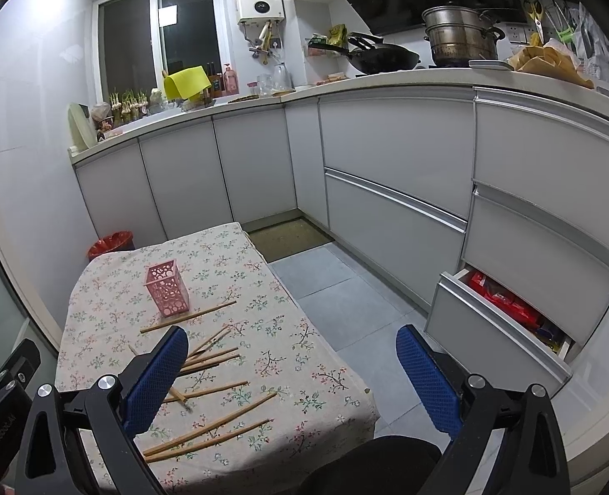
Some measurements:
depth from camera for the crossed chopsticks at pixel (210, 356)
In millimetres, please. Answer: Estimated at 404 mm.
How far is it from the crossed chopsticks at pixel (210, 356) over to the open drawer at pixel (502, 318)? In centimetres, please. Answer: My estimate is 58.4 cm.
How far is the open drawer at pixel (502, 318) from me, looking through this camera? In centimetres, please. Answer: 40.5 cm.
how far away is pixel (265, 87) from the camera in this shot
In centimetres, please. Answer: Its depth is about 143.0 cm.
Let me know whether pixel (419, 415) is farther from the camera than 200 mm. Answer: Yes.
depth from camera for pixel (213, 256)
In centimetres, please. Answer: Maybe 71.3 cm.
